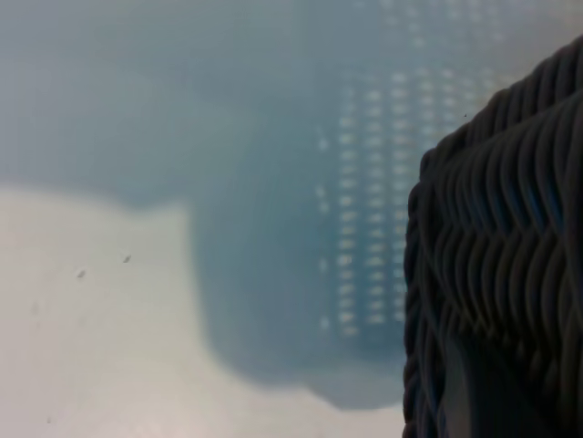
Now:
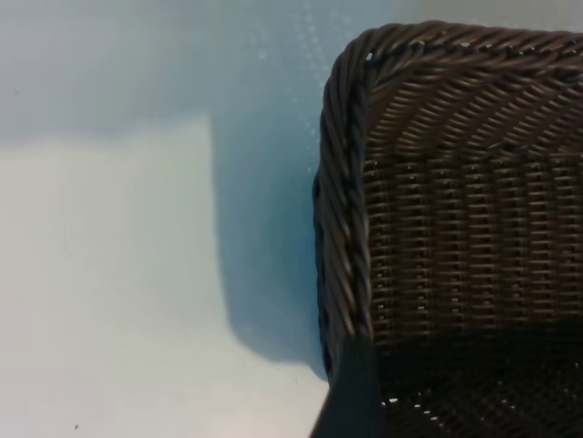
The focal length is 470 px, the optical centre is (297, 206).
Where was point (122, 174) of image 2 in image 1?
out of view
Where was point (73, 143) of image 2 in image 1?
out of view
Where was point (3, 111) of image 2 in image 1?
out of view
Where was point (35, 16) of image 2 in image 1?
out of view
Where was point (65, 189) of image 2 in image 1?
out of view
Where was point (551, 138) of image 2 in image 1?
out of view
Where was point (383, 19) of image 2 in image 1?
out of view
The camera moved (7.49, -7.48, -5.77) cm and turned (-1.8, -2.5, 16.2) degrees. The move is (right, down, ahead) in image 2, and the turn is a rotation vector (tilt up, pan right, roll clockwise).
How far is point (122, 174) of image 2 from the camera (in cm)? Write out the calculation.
In image 1: out of view, so can't triangulate
Estimated depth ≈ 20.2 cm
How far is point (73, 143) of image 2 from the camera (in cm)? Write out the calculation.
In image 1: out of view, so can't triangulate
Estimated depth ≈ 19.6 cm
